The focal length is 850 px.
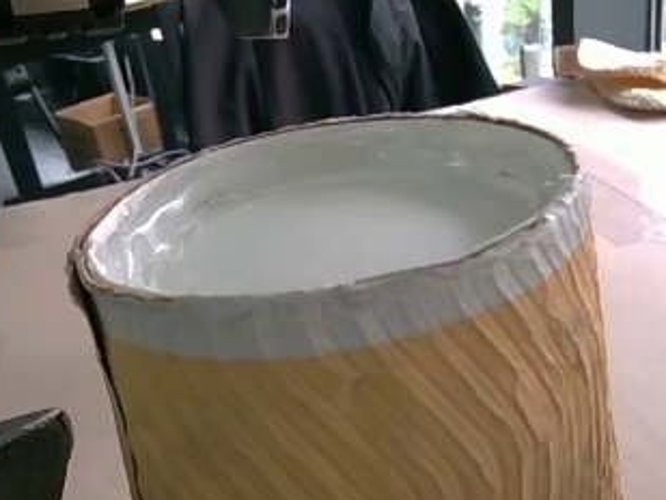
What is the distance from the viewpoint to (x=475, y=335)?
0.081 metres

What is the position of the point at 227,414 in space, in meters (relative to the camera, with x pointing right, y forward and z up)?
(-0.010, 0.082, -0.016)

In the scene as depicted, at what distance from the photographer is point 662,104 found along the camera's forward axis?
2.014 feet

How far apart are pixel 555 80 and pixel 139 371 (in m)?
0.699

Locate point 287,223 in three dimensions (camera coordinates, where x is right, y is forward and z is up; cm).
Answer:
(-0.6, 10.6, 0.3)

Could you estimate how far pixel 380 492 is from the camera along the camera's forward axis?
0.269 feet

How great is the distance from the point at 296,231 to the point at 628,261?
0.355m

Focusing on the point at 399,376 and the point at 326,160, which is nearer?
the point at 399,376

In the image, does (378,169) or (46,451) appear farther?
(378,169)

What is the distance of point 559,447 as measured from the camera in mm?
89

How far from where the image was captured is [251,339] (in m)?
0.079

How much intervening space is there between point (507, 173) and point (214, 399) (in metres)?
0.047

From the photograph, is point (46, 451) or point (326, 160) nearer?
point (46, 451)

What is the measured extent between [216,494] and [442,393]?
26 millimetres

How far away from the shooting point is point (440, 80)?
1194mm

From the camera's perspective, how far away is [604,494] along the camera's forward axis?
97mm

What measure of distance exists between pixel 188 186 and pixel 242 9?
0.089m

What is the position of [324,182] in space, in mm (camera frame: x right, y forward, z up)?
(-1, 116, 9)

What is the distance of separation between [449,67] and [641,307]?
2.764 feet

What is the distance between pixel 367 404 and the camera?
8.0cm

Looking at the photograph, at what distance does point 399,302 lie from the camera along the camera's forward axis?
0.257 feet
